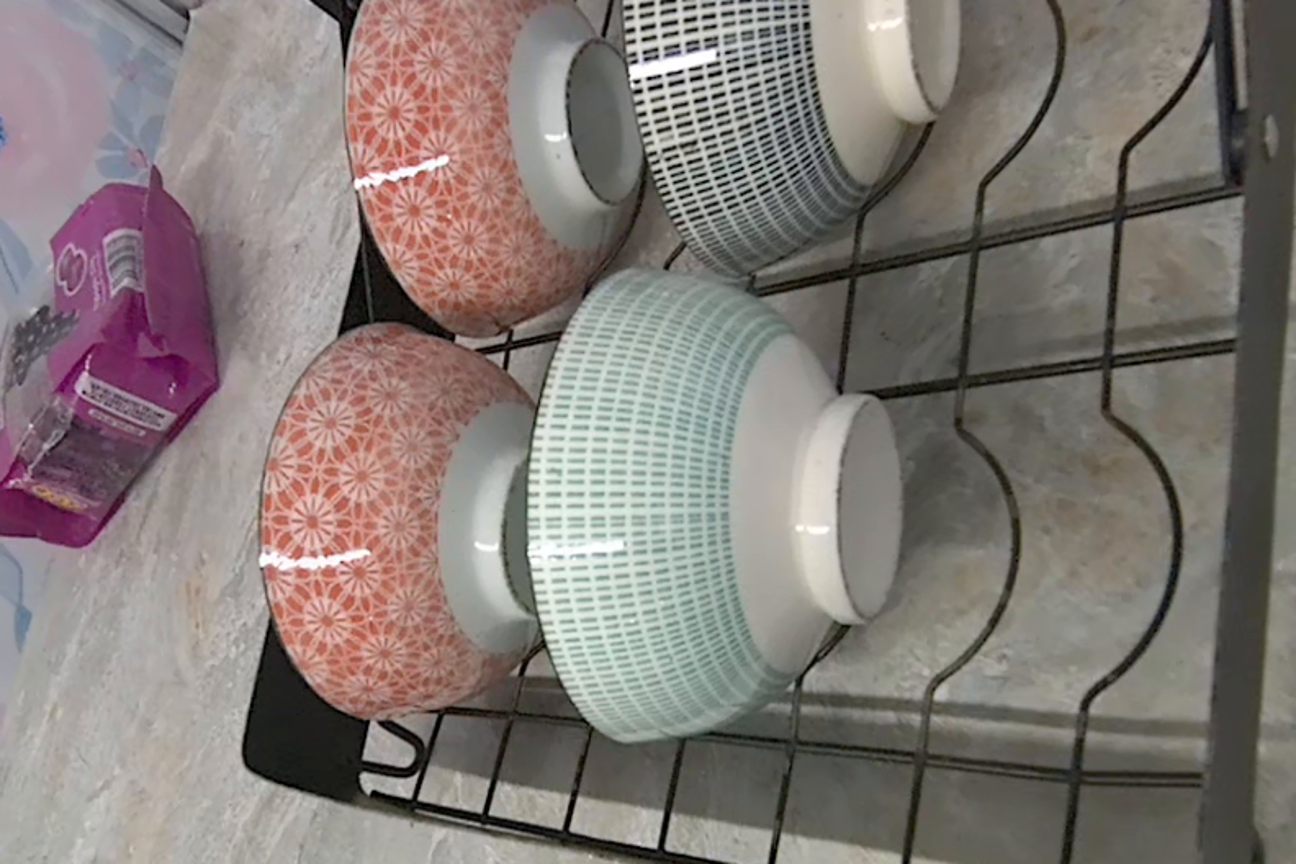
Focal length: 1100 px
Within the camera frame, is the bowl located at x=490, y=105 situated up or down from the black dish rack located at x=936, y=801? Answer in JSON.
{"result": "up"}

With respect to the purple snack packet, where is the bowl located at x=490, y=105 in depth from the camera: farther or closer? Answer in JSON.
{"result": "closer"}

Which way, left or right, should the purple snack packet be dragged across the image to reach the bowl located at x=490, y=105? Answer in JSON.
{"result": "right"}

